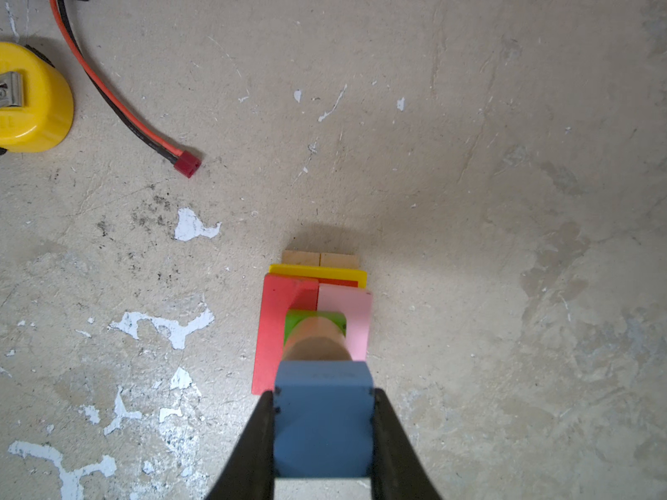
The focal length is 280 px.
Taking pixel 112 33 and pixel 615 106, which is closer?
pixel 112 33

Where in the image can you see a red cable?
(125, 117)

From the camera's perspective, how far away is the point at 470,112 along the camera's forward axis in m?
0.20

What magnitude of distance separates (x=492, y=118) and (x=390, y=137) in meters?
0.07

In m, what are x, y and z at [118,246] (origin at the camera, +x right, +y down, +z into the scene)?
(-0.146, -0.002, 0.182)

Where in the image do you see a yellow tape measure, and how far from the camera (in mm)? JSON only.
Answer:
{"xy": [13, 96], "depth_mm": 152}

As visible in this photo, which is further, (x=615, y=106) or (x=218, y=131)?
(x=615, y=106)

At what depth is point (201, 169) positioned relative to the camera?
0.611 ft

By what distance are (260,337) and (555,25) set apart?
28.1 cm

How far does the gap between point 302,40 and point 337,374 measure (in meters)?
0.20

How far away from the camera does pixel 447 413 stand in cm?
20.2

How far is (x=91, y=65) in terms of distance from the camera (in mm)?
180

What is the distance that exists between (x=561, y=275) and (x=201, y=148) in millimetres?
264

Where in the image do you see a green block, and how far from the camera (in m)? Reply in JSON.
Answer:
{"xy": [295, 318], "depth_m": 0.138}

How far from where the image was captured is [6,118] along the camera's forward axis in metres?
0.15

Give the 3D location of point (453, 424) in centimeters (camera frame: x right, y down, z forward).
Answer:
(8.3, 11.4, 20.2)

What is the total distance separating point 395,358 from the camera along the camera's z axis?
198 mm

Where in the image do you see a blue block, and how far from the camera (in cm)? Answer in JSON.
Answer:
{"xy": [323, 428], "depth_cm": 8.2}

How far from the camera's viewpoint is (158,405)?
7.29 inches

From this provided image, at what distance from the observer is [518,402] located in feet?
0.68
